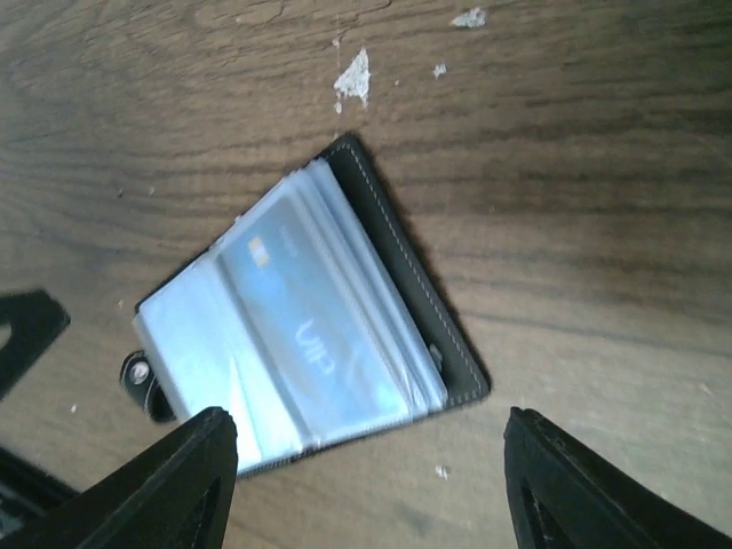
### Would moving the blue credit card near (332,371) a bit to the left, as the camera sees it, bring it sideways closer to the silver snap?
Yes

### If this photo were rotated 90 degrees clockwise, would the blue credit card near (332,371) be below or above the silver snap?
Below

